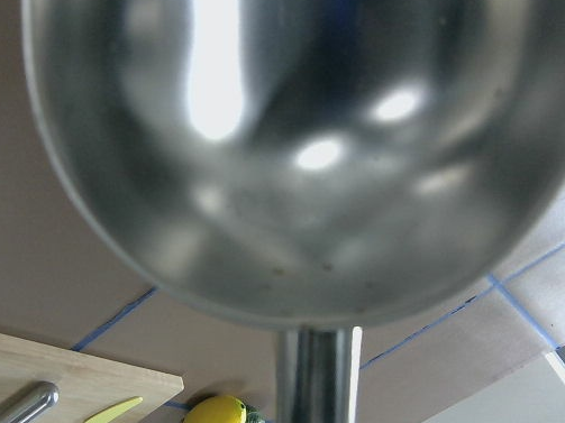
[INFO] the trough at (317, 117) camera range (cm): 12.3
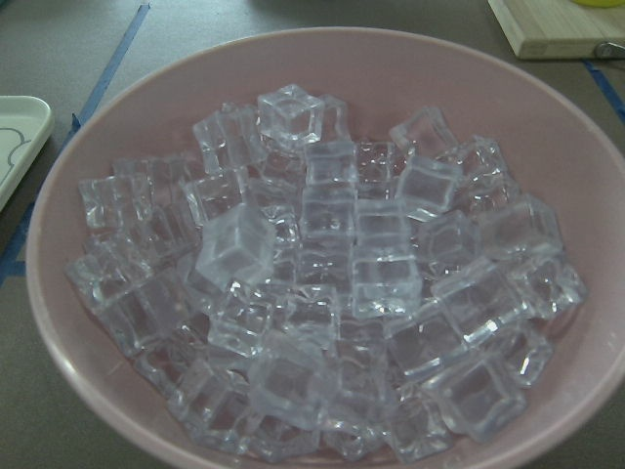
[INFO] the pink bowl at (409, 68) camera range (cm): 22.3
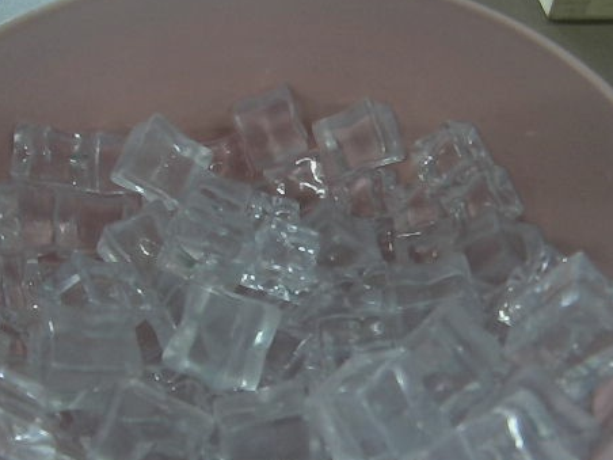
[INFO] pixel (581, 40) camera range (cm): 37.5
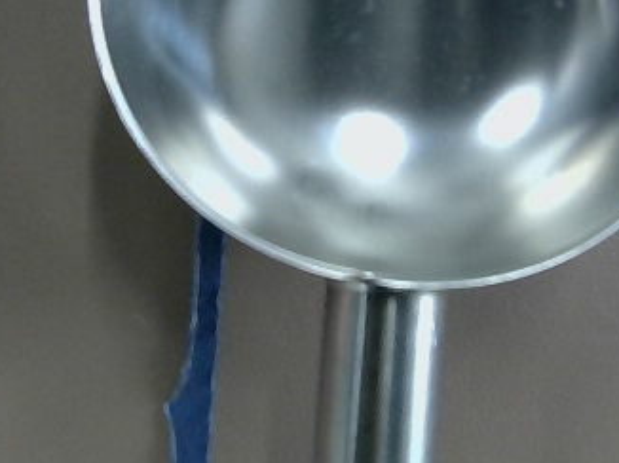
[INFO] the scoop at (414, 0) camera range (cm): 16.2
